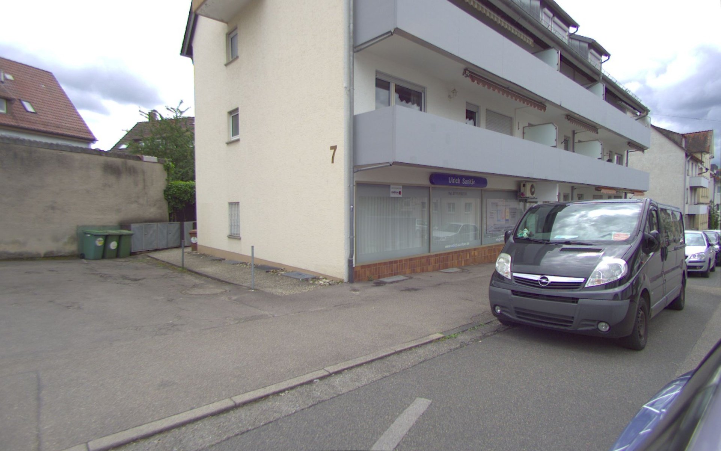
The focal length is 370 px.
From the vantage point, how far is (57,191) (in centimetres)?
1347

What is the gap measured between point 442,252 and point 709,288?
260 inches

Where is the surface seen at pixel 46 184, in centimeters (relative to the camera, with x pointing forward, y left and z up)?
(1313, 1090, 125)

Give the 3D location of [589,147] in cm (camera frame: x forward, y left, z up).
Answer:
(1843, -1156, 353)

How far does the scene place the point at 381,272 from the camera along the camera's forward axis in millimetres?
9621

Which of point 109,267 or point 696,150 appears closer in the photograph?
point 109,267

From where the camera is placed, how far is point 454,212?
1223 centimetres

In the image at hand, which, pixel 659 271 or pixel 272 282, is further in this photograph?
pixel 272 282

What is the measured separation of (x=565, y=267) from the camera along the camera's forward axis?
480 centimetres

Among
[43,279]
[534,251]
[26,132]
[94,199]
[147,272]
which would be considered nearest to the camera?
[534,251]

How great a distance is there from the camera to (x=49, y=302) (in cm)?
648

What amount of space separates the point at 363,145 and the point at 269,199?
4164 mm

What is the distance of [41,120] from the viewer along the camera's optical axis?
28.9m

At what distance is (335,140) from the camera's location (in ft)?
29.4

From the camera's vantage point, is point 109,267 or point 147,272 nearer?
point 147,272

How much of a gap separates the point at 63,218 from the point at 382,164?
12.6 meters

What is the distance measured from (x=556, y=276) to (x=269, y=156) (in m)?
8.71

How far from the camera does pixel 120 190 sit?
1584 cm

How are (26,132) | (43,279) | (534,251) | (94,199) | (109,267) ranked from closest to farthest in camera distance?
1. (534,251)
2. (43,279)
3. (109,267)
4. (94,199)
5. (26,132)

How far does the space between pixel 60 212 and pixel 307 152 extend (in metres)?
10.3

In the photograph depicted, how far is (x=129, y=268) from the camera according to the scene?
1189 cm

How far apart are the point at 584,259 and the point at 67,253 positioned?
53.7 feet

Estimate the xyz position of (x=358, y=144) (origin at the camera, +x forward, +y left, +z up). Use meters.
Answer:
(8.75, -0.06, 1.74)
